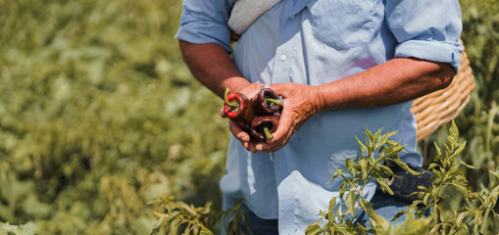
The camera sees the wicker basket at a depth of 219 centimetres.
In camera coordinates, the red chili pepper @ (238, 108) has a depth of 168 centimetres.
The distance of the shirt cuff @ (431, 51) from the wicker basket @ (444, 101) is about 50 centimetres.
